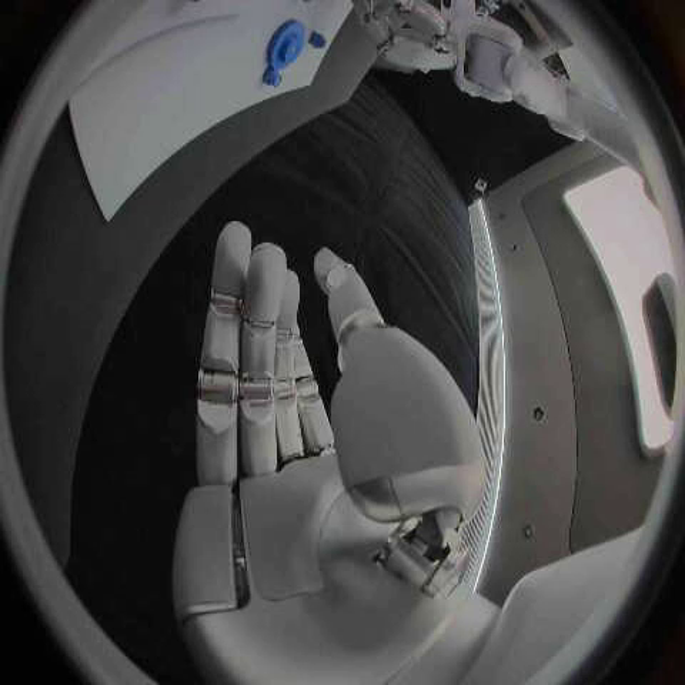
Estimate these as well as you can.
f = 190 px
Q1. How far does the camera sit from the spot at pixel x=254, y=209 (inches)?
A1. Roughly 22.1 in

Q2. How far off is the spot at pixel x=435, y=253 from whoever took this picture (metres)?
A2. Roughly 1.143 m

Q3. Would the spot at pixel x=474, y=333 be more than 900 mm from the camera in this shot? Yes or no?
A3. Yes

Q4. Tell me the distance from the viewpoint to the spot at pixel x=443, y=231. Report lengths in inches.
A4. Roughly 50.7 in

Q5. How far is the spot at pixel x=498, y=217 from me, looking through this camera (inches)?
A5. Roughly 63.7 in

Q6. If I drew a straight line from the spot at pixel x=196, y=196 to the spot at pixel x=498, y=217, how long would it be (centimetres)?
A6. Roughly 275.4 cm

